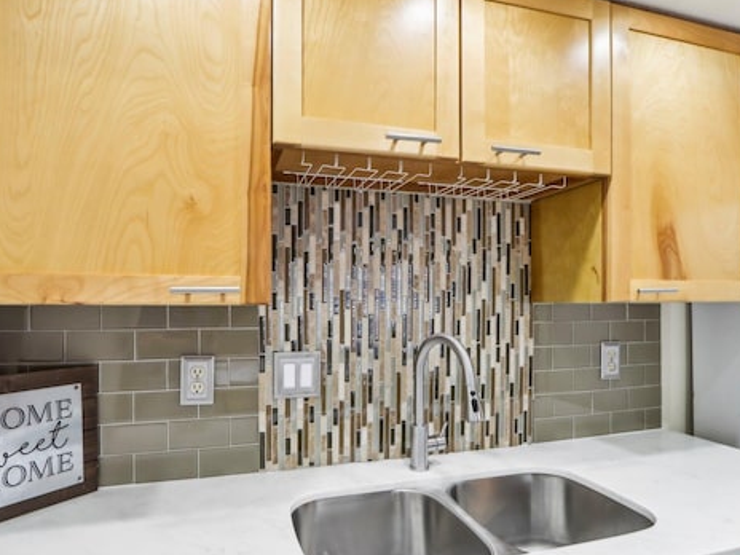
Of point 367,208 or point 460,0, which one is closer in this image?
point 460,0

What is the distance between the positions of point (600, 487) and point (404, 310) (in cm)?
66

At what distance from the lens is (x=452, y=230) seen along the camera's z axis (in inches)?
60.0

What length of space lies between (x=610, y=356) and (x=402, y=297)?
75 cm

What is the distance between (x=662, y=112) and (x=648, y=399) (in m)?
0.94

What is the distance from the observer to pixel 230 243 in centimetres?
100

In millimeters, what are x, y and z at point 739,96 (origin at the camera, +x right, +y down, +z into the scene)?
(1001, -489, 1433)

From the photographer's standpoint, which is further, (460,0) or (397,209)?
(397,209)

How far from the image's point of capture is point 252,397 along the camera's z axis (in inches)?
52.9

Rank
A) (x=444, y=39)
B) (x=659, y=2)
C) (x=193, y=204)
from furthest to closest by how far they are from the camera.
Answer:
1. (x=659, y=2)
2. (x=444, y=39)
3. (x=193, y=204)

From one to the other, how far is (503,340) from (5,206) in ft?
4.11

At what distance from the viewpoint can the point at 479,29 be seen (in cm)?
119

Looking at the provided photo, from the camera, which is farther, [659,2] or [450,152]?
[659,2]

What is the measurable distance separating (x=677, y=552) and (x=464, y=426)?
26.6 inches

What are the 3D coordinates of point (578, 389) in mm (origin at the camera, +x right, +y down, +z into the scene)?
(663, 359, 1655)

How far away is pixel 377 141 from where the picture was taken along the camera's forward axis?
1096 millimetres

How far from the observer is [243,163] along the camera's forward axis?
1011mm

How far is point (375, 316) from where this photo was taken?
1444 millimetres

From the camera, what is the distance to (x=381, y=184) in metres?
1.39

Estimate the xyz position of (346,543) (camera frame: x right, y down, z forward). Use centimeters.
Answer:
(-5, 63, 122)

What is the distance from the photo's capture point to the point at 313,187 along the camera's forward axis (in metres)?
1.41

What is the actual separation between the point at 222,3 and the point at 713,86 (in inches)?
49.1

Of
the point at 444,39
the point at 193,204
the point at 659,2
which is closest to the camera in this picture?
the point at 193,204
